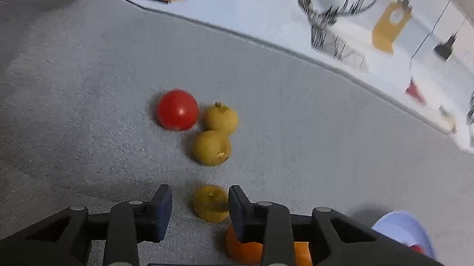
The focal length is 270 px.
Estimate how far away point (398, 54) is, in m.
0.409
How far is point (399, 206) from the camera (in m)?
0.256
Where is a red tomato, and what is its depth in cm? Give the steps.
Position in the image: (178, 110)
Endpoints: (155, 106), (199, 113)
Size in the image = sqrt((199 - 155)^2 + (113 - 106)^2) = 45 px
Actual size: about 3.3 cm
Distance = focal length * actual size / size in the image = 270 * 3.3 / 45 = 19.8 cm
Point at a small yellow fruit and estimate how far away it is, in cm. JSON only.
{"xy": [210, 203], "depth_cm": 17.4}
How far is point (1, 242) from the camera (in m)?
0.058
